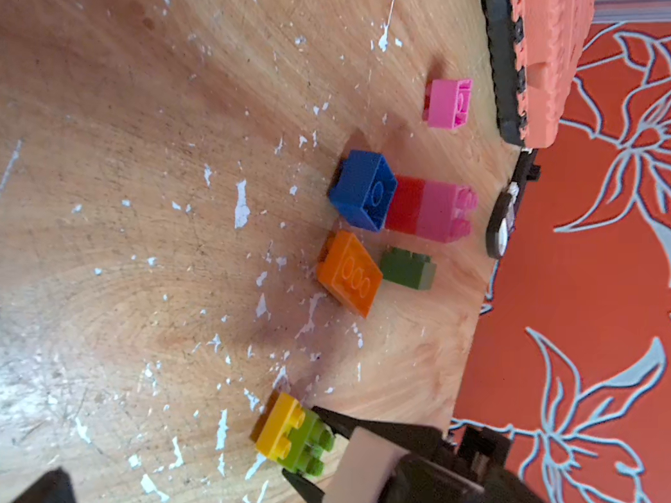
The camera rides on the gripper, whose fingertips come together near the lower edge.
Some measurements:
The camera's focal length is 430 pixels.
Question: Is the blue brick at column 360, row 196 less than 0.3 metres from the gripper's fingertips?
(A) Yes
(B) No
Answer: A

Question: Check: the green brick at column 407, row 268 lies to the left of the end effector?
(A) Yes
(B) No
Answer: B

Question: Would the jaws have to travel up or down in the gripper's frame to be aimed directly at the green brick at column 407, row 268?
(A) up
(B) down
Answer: B

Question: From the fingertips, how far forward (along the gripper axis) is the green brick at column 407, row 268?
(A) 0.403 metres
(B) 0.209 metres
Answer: B

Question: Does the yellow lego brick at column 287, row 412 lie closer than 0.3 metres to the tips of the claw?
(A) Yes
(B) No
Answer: A

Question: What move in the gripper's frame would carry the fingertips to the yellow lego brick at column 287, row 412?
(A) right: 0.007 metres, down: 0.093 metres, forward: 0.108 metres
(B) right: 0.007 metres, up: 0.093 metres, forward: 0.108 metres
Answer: A

